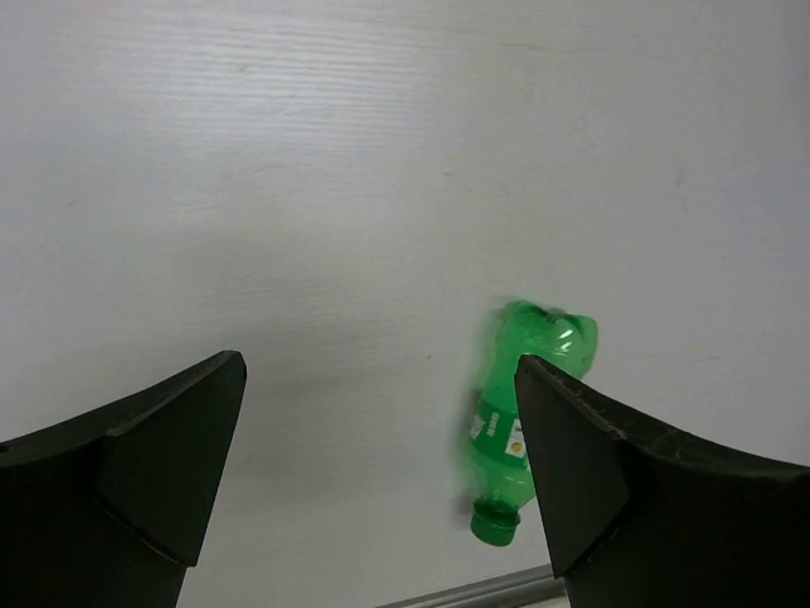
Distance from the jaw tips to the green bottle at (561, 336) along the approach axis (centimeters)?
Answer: About 9.3 centimeters.
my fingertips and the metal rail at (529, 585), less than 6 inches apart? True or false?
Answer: False
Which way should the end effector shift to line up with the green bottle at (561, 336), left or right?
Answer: Should be right.
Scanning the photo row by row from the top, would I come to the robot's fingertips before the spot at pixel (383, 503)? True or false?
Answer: True.
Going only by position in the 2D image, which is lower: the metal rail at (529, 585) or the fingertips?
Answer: The metal rail at (529, 585) is lower in the 2D image.
